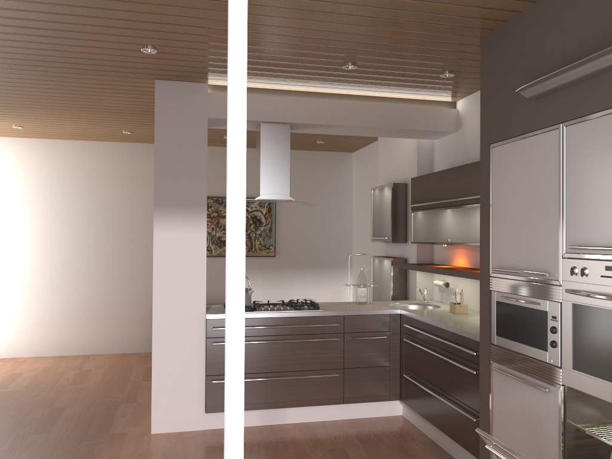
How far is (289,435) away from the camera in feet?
13.2

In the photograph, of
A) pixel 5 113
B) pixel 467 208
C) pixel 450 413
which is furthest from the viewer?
pixel 5 113

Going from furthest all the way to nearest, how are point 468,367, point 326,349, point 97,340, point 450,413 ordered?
point 97,340, point 326,349, point 450,413, point 468,367

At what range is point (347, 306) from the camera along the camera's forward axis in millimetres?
4555

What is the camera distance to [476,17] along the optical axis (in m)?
2.87

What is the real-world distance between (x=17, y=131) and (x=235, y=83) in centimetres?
630

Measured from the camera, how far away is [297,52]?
344cm

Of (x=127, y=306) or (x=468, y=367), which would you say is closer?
(x=468, y=367)

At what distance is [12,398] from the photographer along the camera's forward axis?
4.86 metres

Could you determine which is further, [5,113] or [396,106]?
[5,113]

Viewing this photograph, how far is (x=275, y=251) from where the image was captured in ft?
23.6

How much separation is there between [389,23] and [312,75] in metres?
1.05

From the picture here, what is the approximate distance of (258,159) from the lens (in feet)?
14.5

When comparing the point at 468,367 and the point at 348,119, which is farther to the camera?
the point at 348,119

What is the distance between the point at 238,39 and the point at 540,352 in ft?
7.89

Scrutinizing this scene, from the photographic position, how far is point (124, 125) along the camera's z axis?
18.9 ft

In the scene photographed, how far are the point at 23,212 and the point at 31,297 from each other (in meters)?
1.05

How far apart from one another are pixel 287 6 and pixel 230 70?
7.14 feet

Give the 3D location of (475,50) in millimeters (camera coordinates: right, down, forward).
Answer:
(1081, -1142, 3381)

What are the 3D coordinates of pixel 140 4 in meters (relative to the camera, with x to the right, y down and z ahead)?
(-0.86, -1.16, 2.74)

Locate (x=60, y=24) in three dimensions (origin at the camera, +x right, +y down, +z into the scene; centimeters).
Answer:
(-139, -116, 301)

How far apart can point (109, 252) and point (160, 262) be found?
3.03 metres

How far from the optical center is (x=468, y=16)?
2861mm
